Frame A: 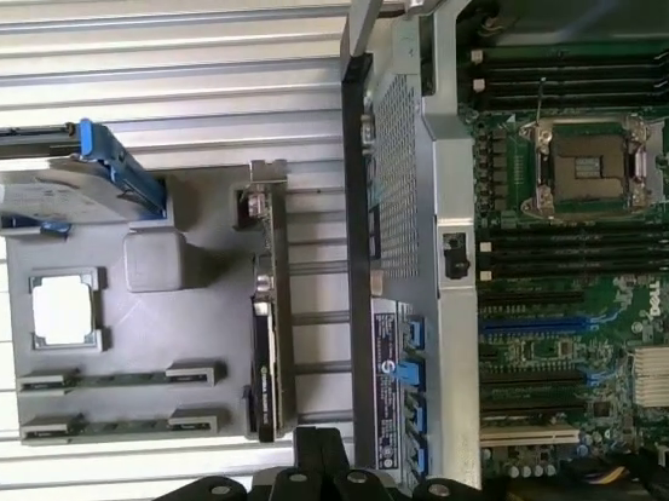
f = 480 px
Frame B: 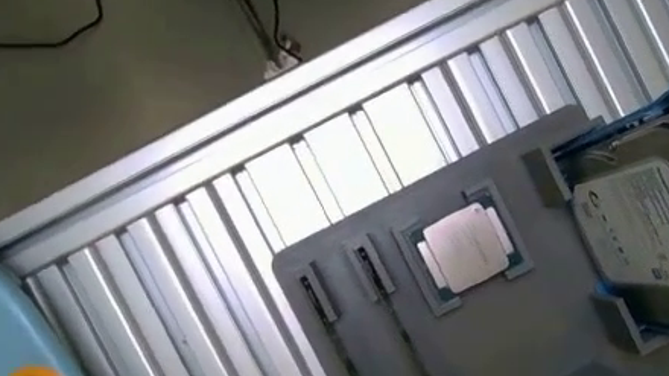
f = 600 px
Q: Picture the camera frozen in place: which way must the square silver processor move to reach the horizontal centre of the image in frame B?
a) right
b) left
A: b
